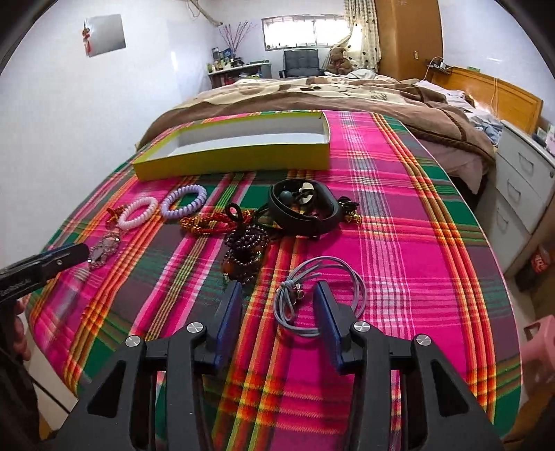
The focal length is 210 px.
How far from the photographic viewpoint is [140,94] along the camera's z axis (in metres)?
1.260

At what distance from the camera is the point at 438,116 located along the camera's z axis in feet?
2.007

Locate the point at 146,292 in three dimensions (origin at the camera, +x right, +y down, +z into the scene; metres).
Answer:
(-0.098, 0.045, 0.137)

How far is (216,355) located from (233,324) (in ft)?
0.080

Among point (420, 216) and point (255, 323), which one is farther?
point (420, 216)

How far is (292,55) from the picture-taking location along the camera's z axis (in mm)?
2053

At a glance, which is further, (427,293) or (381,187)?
(381,187)

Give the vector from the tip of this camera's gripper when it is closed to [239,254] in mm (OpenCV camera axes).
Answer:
(-25, -22, 8)

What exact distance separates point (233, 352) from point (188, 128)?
1.306ft

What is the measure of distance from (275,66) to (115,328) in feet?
10.457

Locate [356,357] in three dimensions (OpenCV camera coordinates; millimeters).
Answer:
(29, 45, 63)

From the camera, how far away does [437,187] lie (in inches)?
7.47

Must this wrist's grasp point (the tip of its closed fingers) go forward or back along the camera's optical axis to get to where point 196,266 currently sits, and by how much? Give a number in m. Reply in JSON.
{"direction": "forward", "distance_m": 0.023}

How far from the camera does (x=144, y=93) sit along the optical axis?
129.6cm

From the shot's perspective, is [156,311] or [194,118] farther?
[194,118]

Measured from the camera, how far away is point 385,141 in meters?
0.285

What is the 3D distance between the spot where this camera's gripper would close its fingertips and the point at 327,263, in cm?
3.9

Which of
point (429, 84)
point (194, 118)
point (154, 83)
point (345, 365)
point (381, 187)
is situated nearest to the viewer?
point (345, 365)

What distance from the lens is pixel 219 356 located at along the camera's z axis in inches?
2.59

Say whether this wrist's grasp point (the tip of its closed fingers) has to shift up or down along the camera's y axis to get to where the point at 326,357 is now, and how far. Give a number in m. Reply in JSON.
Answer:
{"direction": "down", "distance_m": 0.029}

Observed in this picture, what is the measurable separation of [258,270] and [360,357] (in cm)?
9.3

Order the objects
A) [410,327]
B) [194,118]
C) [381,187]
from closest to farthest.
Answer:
[410,327], [381,187], [194,118]

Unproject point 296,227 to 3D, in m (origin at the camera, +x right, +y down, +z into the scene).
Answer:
(0.014, -0.004, 0.152)

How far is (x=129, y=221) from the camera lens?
0.196m

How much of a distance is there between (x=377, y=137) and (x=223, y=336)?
35.2 cm

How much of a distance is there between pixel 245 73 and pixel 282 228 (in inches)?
115.03

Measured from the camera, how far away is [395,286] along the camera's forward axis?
121 mm
